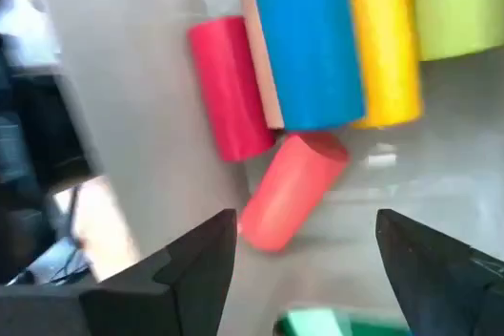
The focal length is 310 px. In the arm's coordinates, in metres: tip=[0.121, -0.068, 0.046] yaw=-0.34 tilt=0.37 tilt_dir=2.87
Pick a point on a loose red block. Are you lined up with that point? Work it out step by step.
Loose red block: pixel (292, 191)
Going straight down, the gripper lands at: (328, 186)
Gap right in the picture ≈ -0.015 m
Gap up in the picture ≈ -0.002 m
Picture right, in the arm's axes = (cos(yaw), sin(yaw)) = (cos(-0.34), sin(-0.34)) = (0.943, -0.333)
Picture up, in the arm's axes = (-sin(yaw), cos(yaw)) = (0.333, 0.943)
Move = gap right · picture right + gap up · picture up = -0.015 · (0.943, -0.333) + (-0.002) · (0.333, 0.943) = (-0.015, 0.003) m
Target = tip + move = (0.121, -0.068) + (-0.015, 0.003) = (0.106, -0.065) m
Length of the move = √((-0.015)² + 0.003²) = 0.015 m
Lined up (within 0.02 m)? 0.015 < 0.02, so yes
